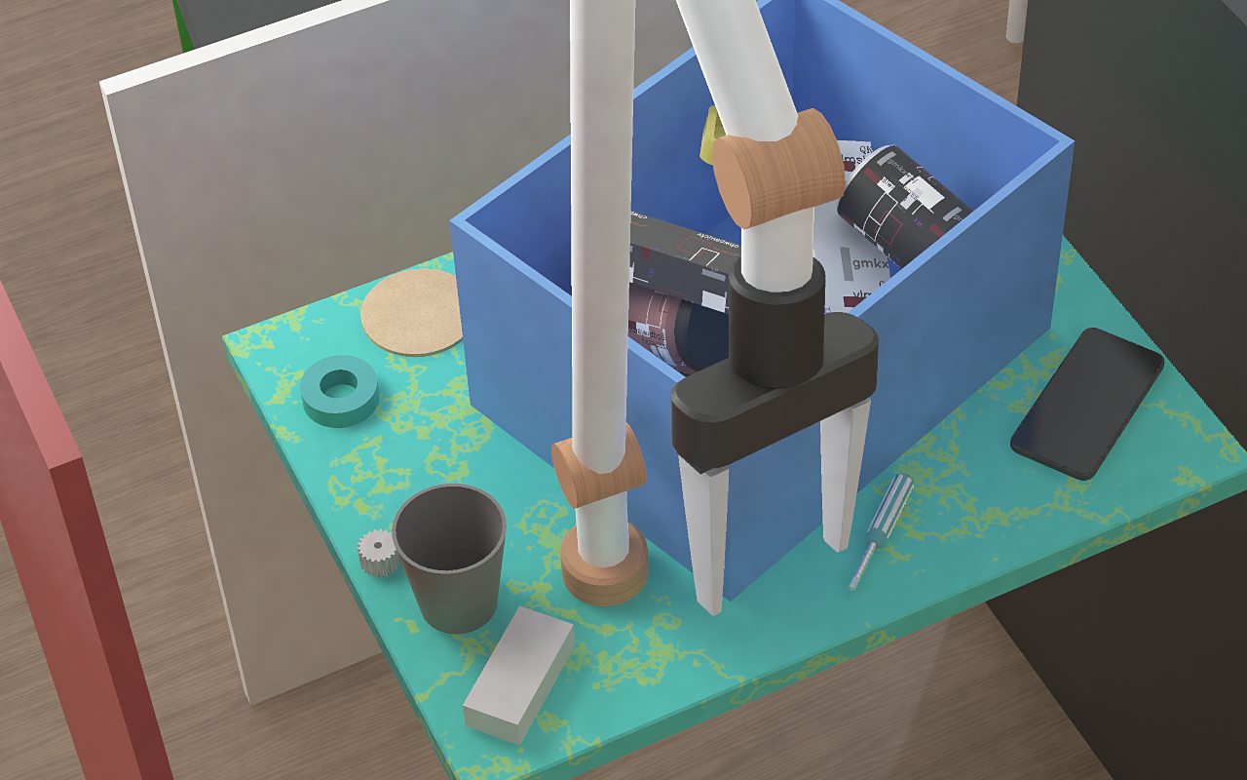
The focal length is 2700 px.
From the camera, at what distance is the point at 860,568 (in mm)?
2132

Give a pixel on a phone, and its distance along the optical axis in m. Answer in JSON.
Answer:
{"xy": [1087, 404], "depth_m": 2.241}

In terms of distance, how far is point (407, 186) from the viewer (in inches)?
103.98

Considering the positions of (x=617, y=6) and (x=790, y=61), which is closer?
(x=617, y=6)

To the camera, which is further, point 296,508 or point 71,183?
point 71,183

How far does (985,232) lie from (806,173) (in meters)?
0.67

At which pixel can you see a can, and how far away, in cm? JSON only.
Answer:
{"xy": [898, 205], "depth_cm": 217.8}

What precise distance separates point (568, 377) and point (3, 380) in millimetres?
572

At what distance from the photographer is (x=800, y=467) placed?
2.09m

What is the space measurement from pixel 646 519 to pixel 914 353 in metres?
0.25

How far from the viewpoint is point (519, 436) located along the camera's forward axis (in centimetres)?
223.7

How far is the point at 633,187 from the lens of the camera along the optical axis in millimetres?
2264

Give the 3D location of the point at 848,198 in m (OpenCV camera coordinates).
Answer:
(0.183, -0.156, 2.200)

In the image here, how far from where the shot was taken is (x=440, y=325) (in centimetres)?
232.8

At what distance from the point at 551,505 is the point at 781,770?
3.027 feet

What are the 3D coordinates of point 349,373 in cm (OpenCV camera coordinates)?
(-23.2, -1.4, 227.9)

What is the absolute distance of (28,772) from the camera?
3055mm

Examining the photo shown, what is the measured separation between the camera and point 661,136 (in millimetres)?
2254

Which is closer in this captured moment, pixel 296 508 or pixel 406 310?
pixel 406 310
